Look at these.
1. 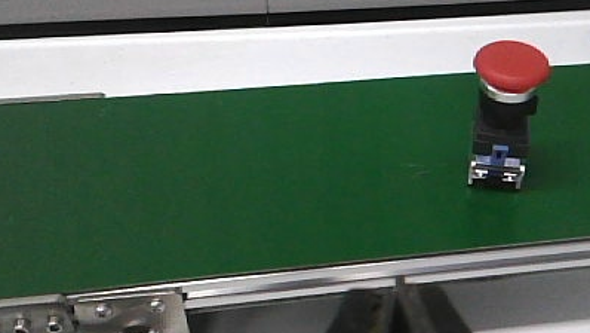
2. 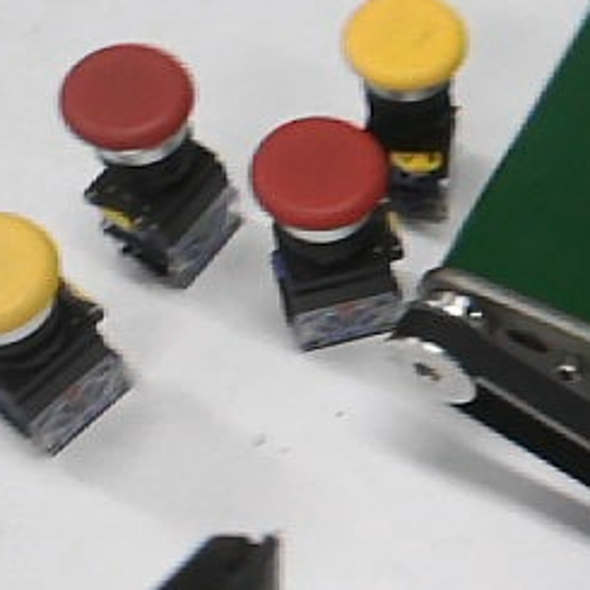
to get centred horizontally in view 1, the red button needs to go left.
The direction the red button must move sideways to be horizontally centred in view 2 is right.
